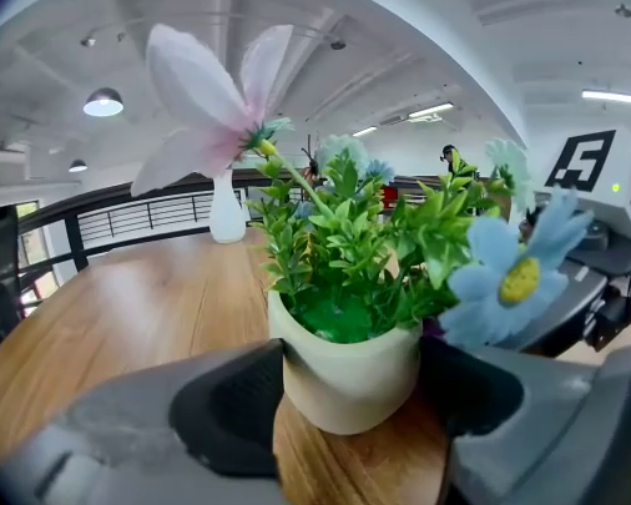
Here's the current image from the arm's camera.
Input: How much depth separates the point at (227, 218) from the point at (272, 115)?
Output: 4039 millimeters
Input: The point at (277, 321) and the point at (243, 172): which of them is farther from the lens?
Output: the point at (243, 172)
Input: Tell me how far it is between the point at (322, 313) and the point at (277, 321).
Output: 24 millimeters
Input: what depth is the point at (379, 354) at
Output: 72 millimeters
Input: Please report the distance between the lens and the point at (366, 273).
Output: 91 millimeters
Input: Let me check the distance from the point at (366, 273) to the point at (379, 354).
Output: 38 millimeters
